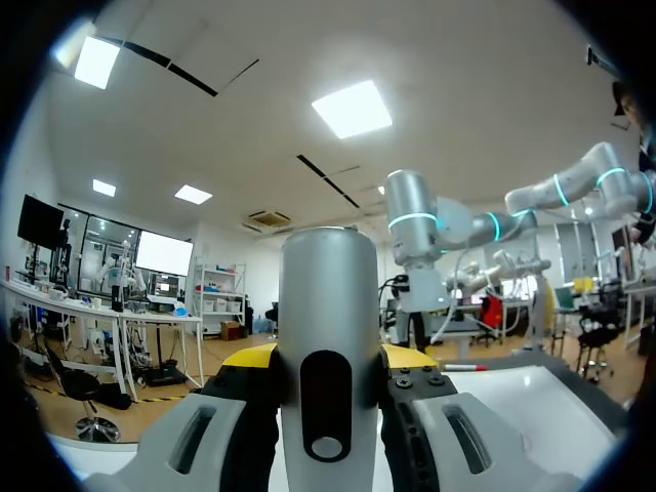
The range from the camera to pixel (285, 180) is 2993 mm.
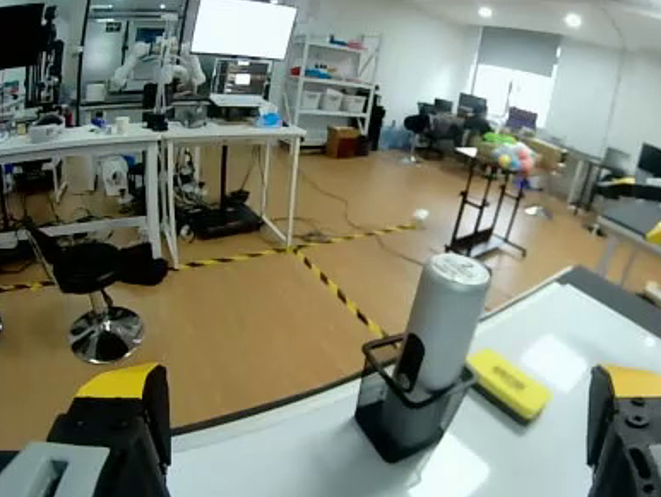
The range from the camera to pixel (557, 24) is 3365 mm.
